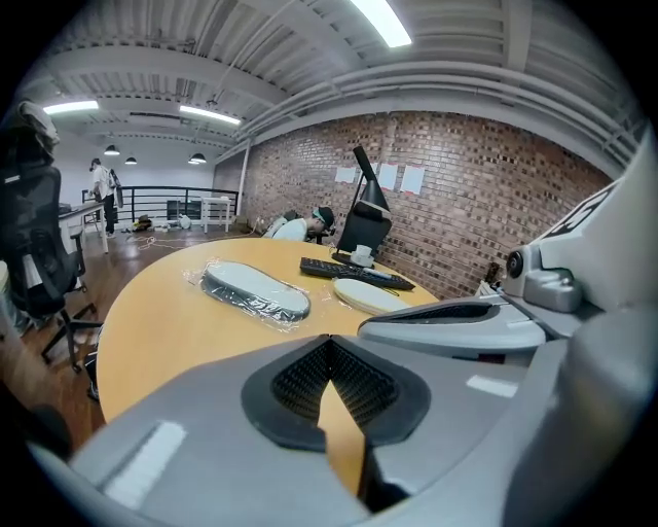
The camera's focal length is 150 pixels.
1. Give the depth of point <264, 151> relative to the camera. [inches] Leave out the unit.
125.6
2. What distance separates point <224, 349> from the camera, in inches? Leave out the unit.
7.7
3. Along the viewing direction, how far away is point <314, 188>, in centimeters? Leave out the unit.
233.9
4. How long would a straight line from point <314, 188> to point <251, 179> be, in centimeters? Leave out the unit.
253.2
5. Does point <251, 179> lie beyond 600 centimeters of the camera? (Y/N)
N
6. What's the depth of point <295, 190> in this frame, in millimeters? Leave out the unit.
2622
